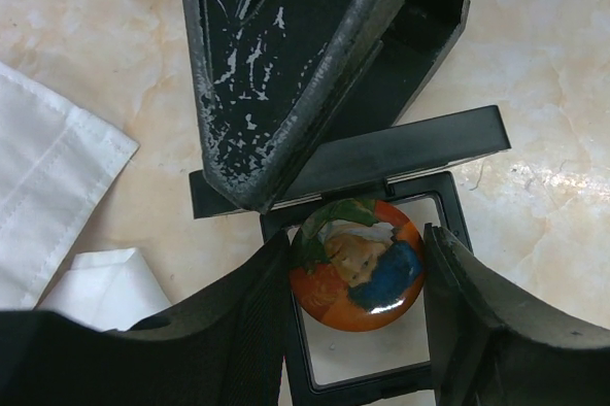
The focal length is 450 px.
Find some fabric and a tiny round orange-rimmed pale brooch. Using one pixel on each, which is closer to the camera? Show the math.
Fabric: at (24, 158), depth: about 17.9 cm
Tiny round orange-rimmed pale brooch: at (358, 243), depth: about 13.6 cm
Comparison: 13.6 < 17.9
Answer: tiny round orange-rimmed pale brooch
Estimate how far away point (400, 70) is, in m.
0.163
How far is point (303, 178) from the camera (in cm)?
9.6
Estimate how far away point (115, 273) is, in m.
0.183
